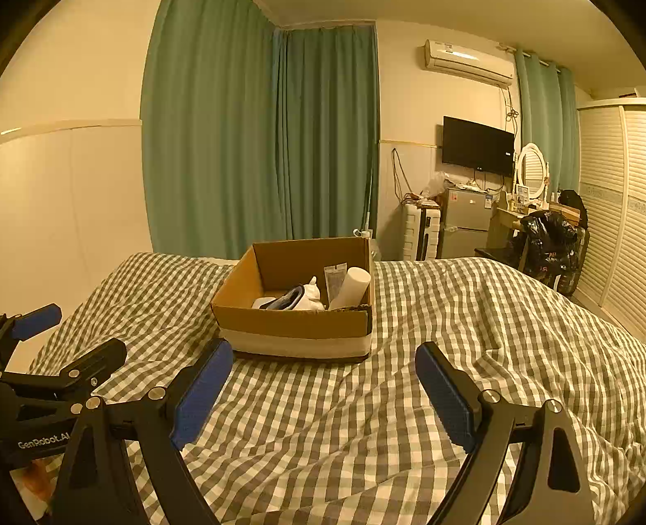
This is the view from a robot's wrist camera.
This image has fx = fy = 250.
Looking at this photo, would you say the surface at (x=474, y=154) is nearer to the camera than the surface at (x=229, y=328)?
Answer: No.
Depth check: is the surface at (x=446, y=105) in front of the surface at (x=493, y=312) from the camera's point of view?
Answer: No.
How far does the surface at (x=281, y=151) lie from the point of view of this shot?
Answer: 2.2m.
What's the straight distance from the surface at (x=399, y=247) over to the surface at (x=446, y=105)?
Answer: 1.4m.
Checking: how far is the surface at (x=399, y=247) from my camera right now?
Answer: 2.3m.
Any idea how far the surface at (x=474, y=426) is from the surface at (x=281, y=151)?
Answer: 2.4m.
